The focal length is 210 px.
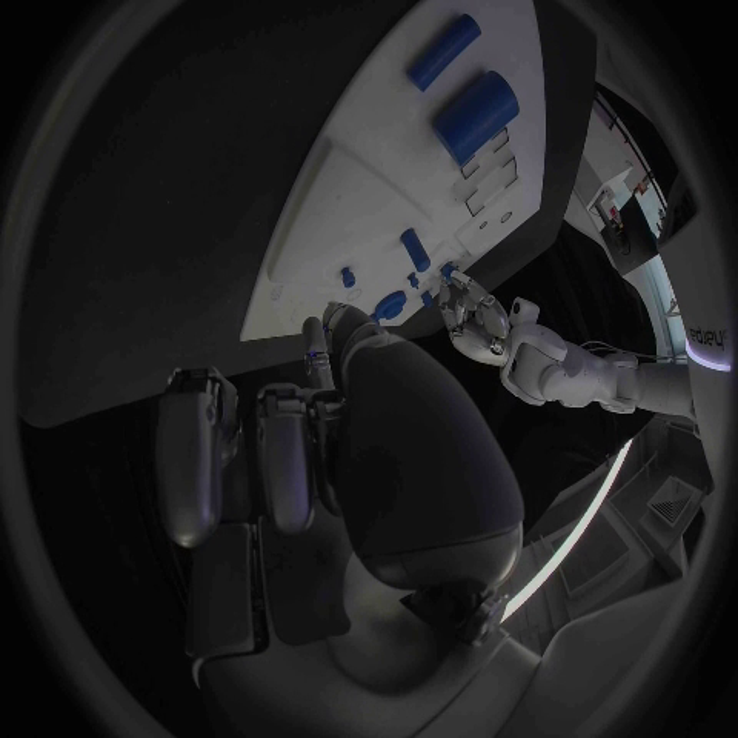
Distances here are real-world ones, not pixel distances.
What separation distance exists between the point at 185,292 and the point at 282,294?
10.3 cm

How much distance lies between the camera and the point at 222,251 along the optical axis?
139mm

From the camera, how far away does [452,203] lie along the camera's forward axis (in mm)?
199

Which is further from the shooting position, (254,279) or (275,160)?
(254,279)

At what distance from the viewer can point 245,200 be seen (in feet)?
0.382

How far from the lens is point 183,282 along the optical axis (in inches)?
5.35

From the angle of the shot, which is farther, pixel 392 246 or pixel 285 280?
pixel 392 246

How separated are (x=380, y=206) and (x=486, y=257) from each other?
1.158 ft

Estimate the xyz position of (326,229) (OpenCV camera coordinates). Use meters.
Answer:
(-0.030, -0.090, 0.152)

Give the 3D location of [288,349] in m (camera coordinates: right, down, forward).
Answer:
(-0.133, -0.026, 0.347)

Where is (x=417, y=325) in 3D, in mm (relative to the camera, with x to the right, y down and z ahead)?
(169, -109, 630)

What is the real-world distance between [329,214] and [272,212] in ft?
0.153

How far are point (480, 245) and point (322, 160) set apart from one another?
1.022 ft

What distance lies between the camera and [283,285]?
0.666ft

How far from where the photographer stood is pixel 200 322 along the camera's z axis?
185 mm

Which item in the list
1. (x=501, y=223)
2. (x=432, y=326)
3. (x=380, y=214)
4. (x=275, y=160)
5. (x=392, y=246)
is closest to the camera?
(x=275, y=160)

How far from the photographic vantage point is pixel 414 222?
0.187 m

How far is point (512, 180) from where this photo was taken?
0.523 feet

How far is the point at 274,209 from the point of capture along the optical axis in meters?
0.136

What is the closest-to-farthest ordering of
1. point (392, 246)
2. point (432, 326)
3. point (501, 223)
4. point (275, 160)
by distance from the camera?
1. point (275, 160)
2. point (392, 246)
3. point (501, 223)
4. point (432, 326)

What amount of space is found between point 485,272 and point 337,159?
49.7 cm

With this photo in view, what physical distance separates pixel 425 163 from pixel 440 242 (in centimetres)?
13.2

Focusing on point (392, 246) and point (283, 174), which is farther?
point (392, 246)
